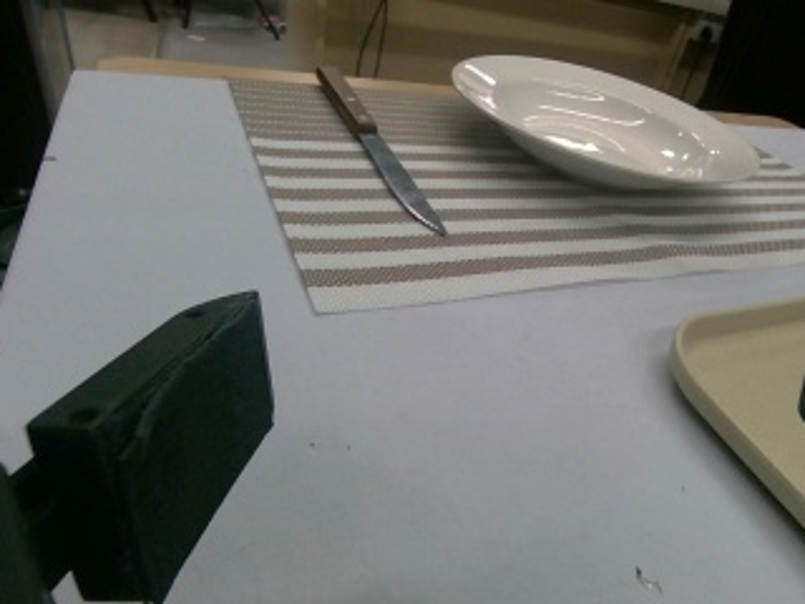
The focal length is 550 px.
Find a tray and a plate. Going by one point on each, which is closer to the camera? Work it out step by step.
Tray: pixel (738, 356), depth: about 22.7 cm
Plate: pixel (605, 129), depth: about 41.1 cm
Compare the depths: 22.7 < 41.1
Closer: tray
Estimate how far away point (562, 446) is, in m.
0.17
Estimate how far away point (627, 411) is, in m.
0.19
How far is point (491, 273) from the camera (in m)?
0.24
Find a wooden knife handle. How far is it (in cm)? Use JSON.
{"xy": [338, 91], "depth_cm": 35.7}
